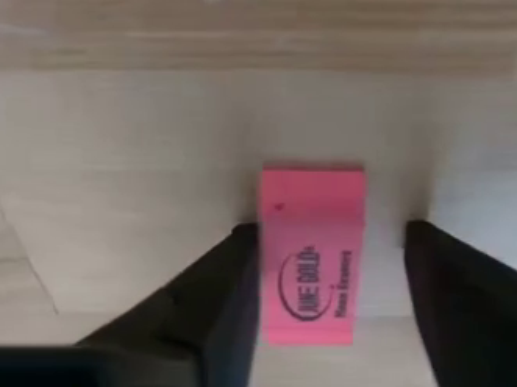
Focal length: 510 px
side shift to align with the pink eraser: Left 0.5 centimetres.
